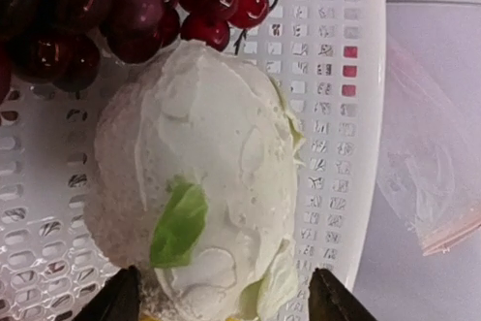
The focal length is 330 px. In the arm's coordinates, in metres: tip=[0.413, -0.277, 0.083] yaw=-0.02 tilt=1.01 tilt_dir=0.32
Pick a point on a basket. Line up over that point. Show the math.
Basket: pixel (10, 263)
Going straight down, the gripper lands at: (224, 285)
Error right in the image ≈ -0.039 m
Error up in the image ≈ -0.008 m (as if seen from straight overhead; perspective puts the point's pixel above the landing spot)
Image right, in the arm's axes = (cos(yaw), sin(yaw)) = (cos(-0.02), sin(-0.02)) = (1.000, -0.020)
Image up, in the arm's axes = (-sin(yaw), cos(yaw)) = (0.020, 1.000)
Move = error right × image right + error up × image up = -0.039 × (1.000, -0.020) + (-0.008) × (0.020, 1.000) = (-0.039, -0.007) m
Target = tip + move = (0.413, -0.277) + (-0.039, -0.007) = (0.374, -0.284) m
Length of the move = √((-0.039)² + (-0.007)²) = 0.040 m
Lined up to begin with (within 0.02 m)? 0.040 ≥ 0.02, so no
